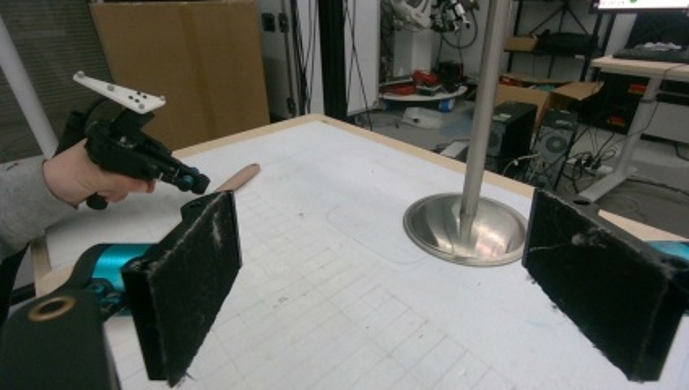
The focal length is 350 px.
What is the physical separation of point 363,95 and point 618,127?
1741 mm

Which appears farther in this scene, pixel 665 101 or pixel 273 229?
pixel 665 101

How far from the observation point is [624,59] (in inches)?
53.41

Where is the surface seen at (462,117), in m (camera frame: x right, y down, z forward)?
(0.933, -0.604, 2.789)

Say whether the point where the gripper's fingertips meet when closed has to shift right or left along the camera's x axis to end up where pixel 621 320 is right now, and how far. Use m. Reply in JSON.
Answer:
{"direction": "right", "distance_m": 0.043}

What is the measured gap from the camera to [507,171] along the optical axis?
1.725 metres

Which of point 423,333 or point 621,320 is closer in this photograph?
point 621,320

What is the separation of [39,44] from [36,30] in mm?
71

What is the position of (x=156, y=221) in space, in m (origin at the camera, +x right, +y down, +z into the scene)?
(-0.240, 0.035, 0.450)

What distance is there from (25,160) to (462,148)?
1.883 meters

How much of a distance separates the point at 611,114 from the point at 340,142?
8.328ft

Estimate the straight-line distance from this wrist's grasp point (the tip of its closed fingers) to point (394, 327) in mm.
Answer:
213

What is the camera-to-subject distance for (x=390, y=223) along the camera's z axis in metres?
0.428

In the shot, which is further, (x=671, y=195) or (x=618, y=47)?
(x=618, y=47)

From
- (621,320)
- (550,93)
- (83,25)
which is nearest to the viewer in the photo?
(621,320)

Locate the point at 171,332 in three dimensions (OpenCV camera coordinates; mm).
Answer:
(-31, 25, 63)

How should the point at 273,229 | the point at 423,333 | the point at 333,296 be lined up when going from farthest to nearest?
the point at 273,229
the point at 333,296
the point at 423,333

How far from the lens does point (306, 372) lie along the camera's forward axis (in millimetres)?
260

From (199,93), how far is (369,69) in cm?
124.3

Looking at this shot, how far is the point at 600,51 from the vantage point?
2622 millimetres

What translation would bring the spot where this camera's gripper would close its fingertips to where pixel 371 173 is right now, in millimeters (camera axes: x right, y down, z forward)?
(33, -40, 439)

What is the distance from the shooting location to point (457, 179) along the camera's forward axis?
1.707 feet

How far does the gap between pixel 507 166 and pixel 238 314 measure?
1.660 m

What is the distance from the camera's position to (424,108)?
9.670 feet

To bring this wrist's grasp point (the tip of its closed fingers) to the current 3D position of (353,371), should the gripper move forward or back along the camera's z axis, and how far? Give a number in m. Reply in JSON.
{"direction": "forward", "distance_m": 0.149}

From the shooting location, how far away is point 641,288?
0.061 meters

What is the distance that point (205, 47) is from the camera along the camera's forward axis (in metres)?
1.747
